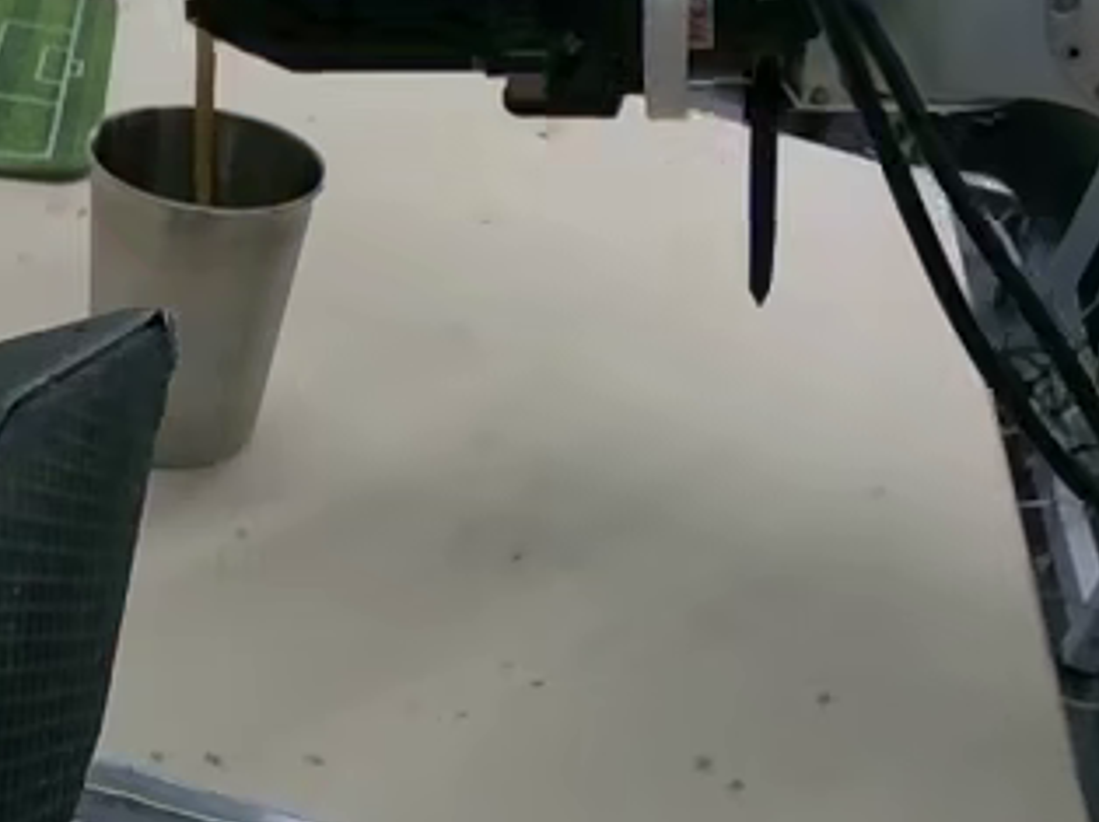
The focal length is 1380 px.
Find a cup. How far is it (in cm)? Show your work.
Position in the image: (215, 267)
Edges: (92, 288), (288, 288)
Size in pixels = 288 - 92 = 196 px
True size: about 5.2 cm
Distance from the camera = focal length * true size / size in pixels = 1380 * 5.2 / 196 = 36.6 cm
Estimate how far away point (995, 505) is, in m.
0.454
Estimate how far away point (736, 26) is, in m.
0.310
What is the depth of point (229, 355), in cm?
35.8
